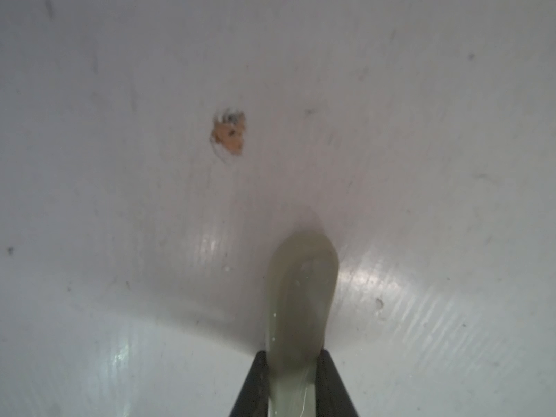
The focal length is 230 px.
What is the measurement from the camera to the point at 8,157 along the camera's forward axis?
0.206ft

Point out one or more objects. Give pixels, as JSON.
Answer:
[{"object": "grey-green fruit knife", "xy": [300, 289]}]

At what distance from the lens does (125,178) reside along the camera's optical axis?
0.065 m

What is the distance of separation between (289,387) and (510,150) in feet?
0.320

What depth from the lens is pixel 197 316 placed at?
84 millimetres

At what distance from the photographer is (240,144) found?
0.205 feet

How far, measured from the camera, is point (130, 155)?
63 mm

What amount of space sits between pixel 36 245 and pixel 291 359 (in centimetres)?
9.2

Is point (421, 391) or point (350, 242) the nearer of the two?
point (350, 242)

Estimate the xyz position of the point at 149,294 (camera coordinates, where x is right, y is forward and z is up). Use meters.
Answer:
(-0.045, 0.080, -0.029)

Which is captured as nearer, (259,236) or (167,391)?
(259,236)

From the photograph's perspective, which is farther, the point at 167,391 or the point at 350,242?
the point at 167,391

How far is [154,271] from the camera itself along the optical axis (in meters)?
0.077

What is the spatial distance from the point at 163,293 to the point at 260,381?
0.042 meters

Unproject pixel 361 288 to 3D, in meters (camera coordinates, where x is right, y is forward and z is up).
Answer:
(0.029, 0.080, -0.026)

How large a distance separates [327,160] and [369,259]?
0.034 m

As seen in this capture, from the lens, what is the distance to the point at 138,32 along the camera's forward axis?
0.053 m

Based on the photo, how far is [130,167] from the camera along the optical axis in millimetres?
64
